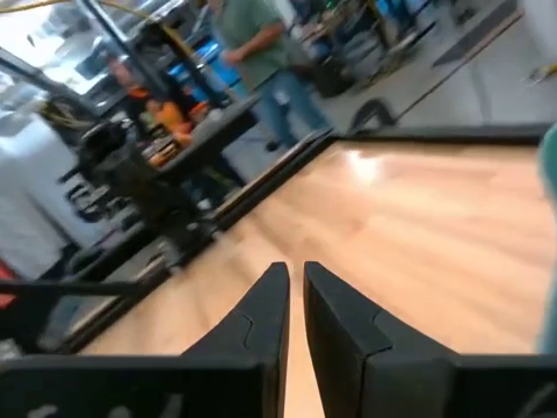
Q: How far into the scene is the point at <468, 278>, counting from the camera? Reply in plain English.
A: The estimated depth of the point at <468, 278> from the camera is 313 millimetres.
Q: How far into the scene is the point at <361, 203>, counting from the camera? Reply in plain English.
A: The estimated depth of the point at <361, 203> from the camera is 522 millimetres.
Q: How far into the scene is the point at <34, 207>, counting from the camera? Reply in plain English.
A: The estimated depth of the point at <34, 207> from the camera is 5060 millimetres.
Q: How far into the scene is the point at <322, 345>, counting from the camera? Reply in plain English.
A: The estimated depth of the point at <322, 345> from the camera is 89 millimetres.
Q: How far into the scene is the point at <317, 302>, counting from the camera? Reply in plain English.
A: The estimated depth of the point at <317, 302> from the camera is 90 millimetres.
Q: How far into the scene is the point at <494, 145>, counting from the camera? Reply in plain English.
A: The estimated depth of the point at <494, 145> from the camera is 434 millimetres.
